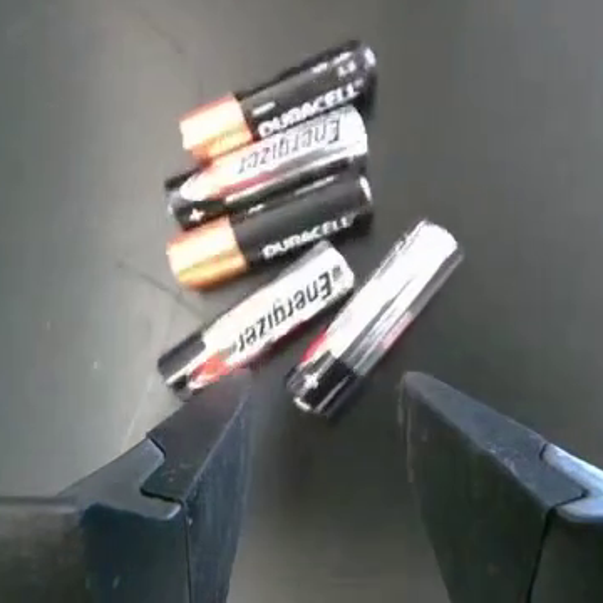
Operator: Hey, is the Duracell AA @ (327, 208) within 2.1 cm of your fingertips right now? Yes or no?
Robot: No
Operator: In the wrist cam view, is the black-and-copper Duracell battery @ (327, 82) up or down from where the gripper points, and by how much?
Robot: A correction of 6 cm up.
Operator: how much further forward from the gripper tips to the black-and-copper Duracell battery @ (327, 82)
Robot: Something like 5 cm.
